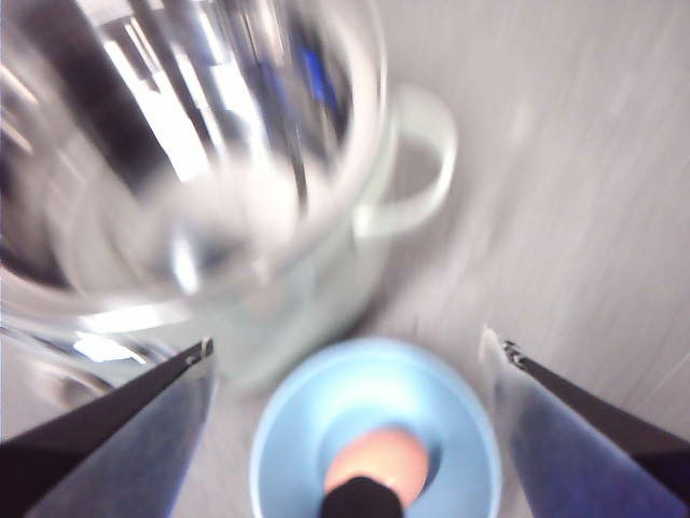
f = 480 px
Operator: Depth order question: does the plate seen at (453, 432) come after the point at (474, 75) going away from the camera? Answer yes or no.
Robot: No
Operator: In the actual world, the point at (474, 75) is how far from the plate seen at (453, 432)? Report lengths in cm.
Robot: Roughly 30.5 centimeters in a straight line.
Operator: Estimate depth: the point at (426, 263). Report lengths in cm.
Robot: Somewhere near 34.8 centimeters.
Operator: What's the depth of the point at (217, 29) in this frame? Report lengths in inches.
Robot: Maybe 11.6 inches.
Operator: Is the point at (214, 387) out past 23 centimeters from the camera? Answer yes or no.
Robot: No
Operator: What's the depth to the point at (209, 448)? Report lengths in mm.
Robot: 301 millimeters from the camera.
